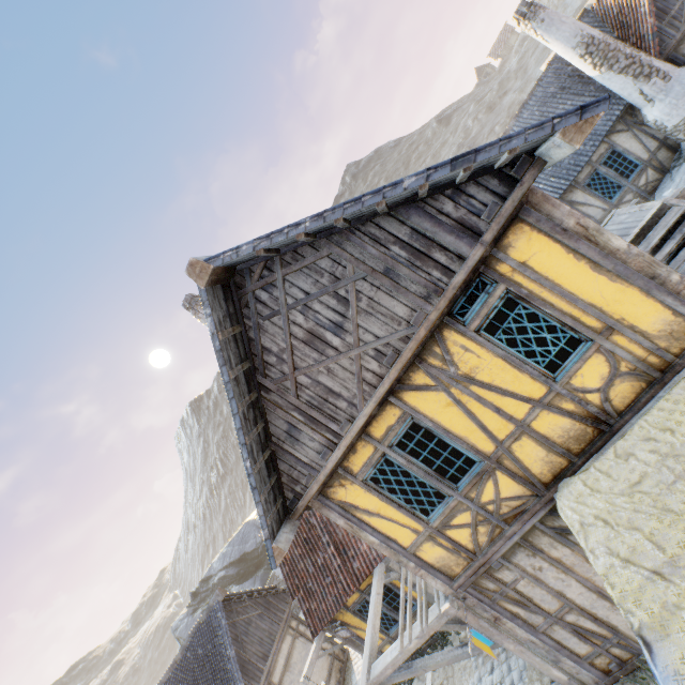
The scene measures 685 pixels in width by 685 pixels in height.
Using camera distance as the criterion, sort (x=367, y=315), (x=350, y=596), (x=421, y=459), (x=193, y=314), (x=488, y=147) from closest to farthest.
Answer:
(x=488, y=147) → (x=367, y=315) → (x=421, y=459) → (x=350, y=596) → (x=193, y=314)

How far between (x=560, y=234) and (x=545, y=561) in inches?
196

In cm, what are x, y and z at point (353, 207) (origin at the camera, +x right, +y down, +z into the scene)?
(12, -150, 379)

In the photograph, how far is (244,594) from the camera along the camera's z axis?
46.1 feet

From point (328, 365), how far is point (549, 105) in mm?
16169

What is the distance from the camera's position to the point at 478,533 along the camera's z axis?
5.52 meters

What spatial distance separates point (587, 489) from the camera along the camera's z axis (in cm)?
441

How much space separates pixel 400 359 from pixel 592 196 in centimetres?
1390

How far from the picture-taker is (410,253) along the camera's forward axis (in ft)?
14.5

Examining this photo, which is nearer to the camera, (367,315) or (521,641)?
(367,315)

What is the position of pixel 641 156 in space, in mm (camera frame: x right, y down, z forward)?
(11239, -6976, 12867)

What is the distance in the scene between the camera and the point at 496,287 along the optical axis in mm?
4562

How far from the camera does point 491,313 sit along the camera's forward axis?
4.65 meters

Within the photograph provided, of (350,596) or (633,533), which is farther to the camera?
(350,596)

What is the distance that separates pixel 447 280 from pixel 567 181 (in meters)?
12.5

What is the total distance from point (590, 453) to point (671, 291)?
233cm

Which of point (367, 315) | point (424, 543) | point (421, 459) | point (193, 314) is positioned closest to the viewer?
point (367, 315)

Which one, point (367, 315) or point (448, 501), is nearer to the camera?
point (367, 315)

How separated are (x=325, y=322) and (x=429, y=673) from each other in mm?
10956

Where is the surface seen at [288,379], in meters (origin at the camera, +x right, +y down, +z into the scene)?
(-0.82, 0.56, 5.20)

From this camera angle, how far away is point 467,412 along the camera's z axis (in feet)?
16.5

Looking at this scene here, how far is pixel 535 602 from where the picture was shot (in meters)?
5.65

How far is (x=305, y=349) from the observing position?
5051 mm
